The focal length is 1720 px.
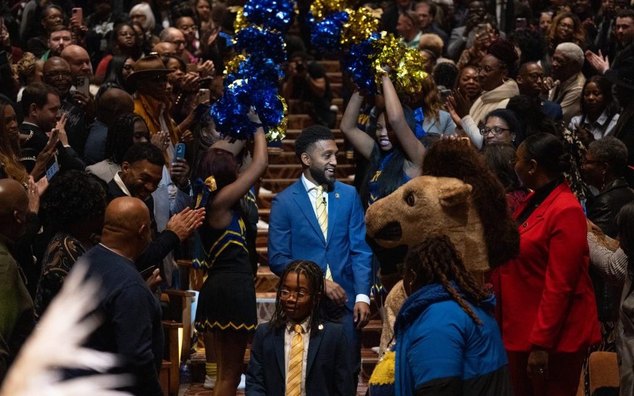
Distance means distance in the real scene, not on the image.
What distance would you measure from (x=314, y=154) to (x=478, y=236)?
413 centimetres

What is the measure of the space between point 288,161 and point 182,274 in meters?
6.74

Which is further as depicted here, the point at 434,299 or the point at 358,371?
the point at 358,371

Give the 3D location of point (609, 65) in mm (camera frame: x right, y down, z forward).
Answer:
(3387, -1538, 19859)

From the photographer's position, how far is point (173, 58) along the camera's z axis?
16078 millimetres

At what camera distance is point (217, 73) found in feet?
67.7

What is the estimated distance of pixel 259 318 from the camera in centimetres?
1444

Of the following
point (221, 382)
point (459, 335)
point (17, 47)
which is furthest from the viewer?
point (17, 47)

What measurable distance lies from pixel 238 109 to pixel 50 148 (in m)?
1.41

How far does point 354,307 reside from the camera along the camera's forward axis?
9758mm

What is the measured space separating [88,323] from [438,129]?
12.6 metres

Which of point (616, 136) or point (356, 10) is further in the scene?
point (616, 136)

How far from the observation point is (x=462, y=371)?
514 centimetres

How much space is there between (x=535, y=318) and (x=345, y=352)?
97cm

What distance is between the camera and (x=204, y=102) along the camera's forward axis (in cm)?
1537

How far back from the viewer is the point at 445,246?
5.47m

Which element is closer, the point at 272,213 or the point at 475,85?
the point at 272,213

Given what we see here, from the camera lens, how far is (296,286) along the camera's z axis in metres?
8.42

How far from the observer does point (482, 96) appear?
14.7 meters

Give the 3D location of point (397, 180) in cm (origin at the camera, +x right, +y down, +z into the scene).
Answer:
(47, -10, 1006)

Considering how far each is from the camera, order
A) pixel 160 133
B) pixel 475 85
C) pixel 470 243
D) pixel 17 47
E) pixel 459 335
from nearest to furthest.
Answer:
pixel 459 335 < pixel 470 243 < pixel 160 133 < pixel 475 85 < pixel 17 47

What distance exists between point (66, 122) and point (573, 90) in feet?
19.6

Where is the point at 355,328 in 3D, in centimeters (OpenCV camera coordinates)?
(22, 74, 970)
